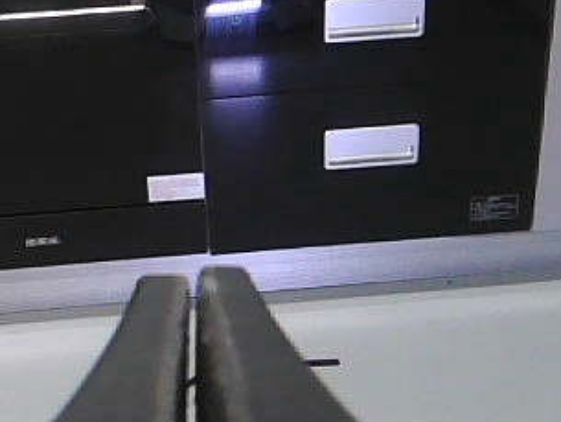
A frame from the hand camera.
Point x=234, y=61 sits 1.48 m from the camera.
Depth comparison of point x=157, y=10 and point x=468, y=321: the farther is point x=468, y=321.
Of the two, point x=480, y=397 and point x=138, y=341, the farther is point x=480, y=397.
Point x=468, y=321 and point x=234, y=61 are 0.61 m apart.
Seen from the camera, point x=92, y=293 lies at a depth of 1.67 m.
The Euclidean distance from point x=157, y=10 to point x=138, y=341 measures 1.37 m.
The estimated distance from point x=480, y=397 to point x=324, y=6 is 0.65 m.
